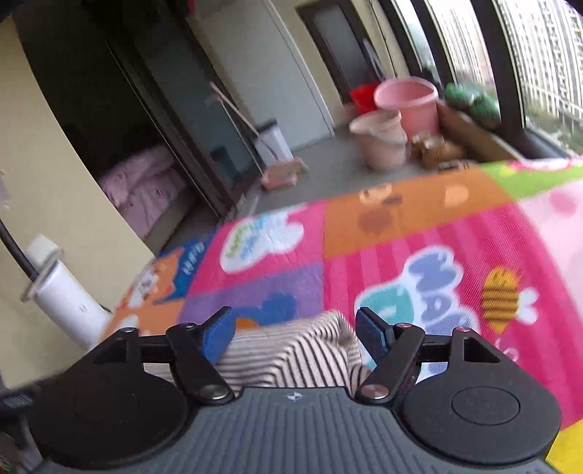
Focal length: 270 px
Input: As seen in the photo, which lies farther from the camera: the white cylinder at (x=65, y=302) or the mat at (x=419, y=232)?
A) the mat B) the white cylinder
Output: B) the white cylinder
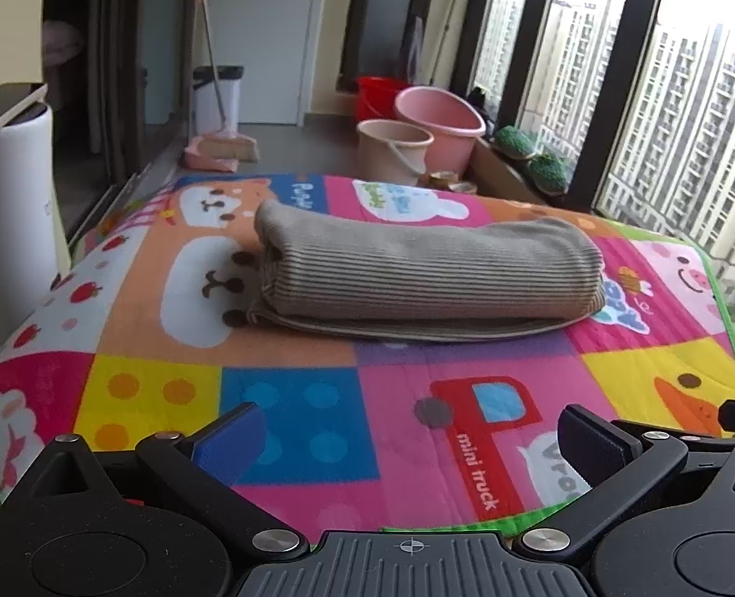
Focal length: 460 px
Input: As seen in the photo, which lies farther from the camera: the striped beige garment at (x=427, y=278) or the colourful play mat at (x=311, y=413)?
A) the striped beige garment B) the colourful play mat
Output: A) the striped beige garment
